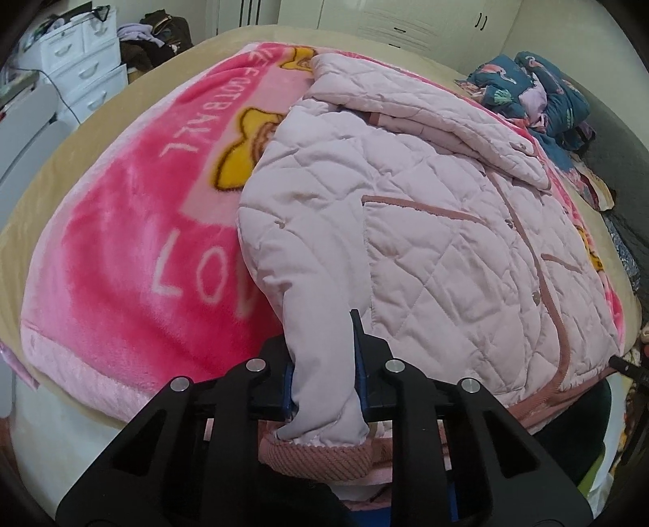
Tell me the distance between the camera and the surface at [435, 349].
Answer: 14.2cm, roughly.
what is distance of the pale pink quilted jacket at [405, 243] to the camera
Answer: Depth: 17.6cm.
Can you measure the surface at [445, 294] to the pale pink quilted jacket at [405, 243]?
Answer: I get 4.8cm.
